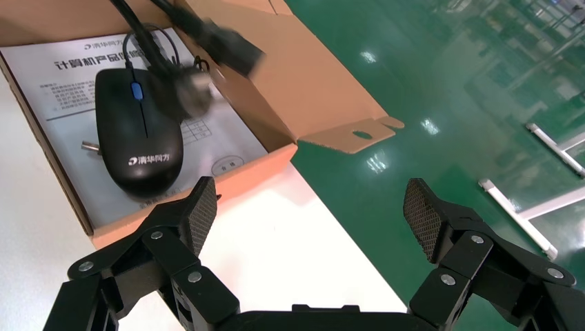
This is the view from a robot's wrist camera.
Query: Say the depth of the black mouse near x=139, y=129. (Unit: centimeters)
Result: 21.4 centimeters
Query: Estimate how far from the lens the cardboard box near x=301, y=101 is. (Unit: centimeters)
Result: 32.2 centimeters
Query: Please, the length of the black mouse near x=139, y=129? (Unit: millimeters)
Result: 99 millimeters
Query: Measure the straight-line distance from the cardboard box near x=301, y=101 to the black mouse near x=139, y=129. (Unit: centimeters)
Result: 16.7 centimeters
